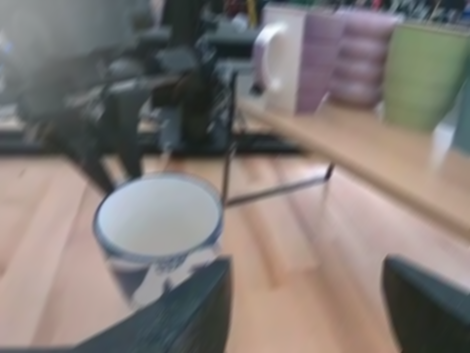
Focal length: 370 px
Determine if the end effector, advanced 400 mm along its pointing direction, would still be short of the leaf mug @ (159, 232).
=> no
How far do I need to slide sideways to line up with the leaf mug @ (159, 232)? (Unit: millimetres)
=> left by 102
